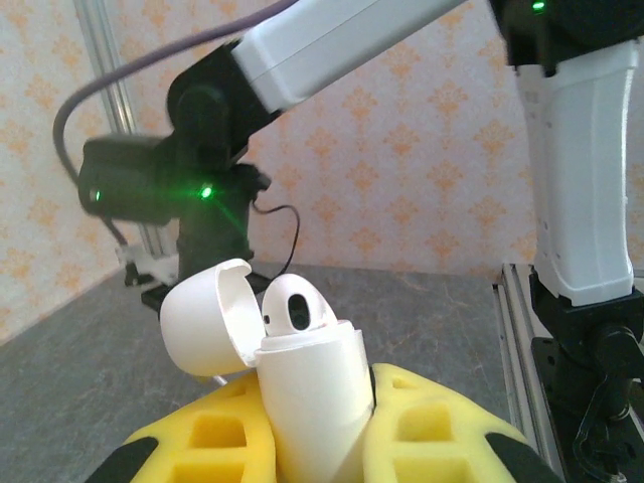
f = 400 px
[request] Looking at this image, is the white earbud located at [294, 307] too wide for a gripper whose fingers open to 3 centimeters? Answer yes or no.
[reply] no
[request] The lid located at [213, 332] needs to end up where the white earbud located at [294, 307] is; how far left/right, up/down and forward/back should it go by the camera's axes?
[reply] 1.4 centimeters right, 0.4 centimeters up, 0.3 centimeters forward
